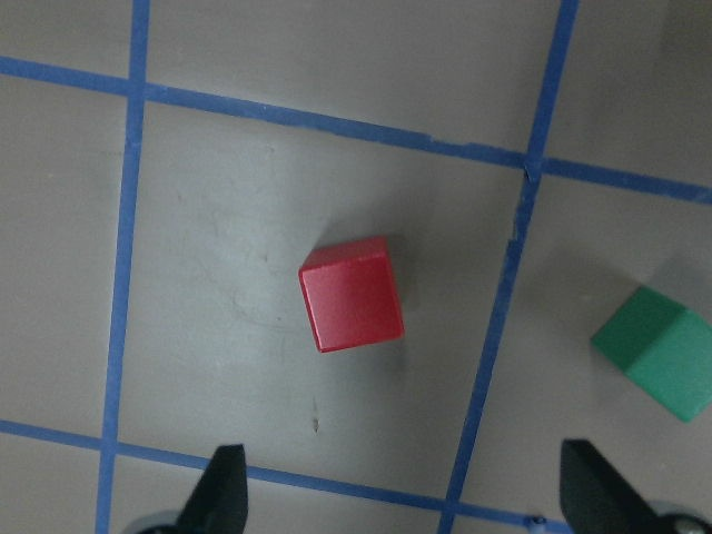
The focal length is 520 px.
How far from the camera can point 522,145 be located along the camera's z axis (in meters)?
0.302

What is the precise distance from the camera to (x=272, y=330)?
0.334 meters

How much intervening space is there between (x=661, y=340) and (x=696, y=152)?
0.116m

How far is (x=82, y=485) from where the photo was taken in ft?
1.197

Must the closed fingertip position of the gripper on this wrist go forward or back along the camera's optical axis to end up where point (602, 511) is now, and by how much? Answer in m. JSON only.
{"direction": "back", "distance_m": 0.041}

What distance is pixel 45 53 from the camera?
29.7 cm

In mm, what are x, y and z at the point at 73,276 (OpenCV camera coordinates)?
(-182, 5, 329)

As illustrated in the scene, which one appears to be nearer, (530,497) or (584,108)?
(584,108)

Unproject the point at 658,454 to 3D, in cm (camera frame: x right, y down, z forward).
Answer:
(20.1, 12.5, 34.6)

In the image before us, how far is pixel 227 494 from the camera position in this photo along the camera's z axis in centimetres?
12.7

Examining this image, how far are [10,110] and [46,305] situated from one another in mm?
121

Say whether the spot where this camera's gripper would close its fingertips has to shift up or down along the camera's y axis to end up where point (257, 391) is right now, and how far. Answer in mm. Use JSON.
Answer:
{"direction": "down", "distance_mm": 24}

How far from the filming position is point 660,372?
0.277 metres

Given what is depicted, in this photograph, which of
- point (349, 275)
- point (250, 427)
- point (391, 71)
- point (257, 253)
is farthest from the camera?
point (250, 427)

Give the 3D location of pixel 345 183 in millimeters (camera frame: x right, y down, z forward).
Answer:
(-8, -52, 310)

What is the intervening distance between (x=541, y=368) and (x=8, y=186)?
1.160 ft

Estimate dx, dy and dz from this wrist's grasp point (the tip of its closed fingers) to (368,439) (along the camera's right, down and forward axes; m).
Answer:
(-0.006, 0.059, 0.190)

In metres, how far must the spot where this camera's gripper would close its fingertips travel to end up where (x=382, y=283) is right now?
0.122

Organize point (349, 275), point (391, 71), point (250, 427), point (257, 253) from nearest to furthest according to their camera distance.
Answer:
point (349, 275)
point (391, 71)
point (257, 253)
point (250, 427)

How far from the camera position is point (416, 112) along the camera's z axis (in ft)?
0.983

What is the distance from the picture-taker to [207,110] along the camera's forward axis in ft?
0.992

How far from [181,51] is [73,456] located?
28.1 centimetres

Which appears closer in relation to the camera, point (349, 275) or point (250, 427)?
point (349, 275)

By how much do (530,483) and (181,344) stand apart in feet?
0.833

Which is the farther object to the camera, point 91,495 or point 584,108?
point 91,495

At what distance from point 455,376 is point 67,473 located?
28.0cm

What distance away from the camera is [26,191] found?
12.46 inches
